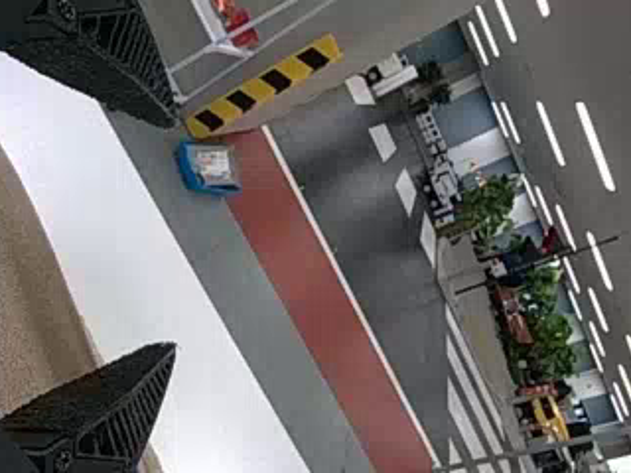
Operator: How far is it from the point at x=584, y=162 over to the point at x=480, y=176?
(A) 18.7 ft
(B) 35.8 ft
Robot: A
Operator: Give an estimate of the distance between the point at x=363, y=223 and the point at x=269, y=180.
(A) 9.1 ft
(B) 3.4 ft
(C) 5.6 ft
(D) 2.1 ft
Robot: C
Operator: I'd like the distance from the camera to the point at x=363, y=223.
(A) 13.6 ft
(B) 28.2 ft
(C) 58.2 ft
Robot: A
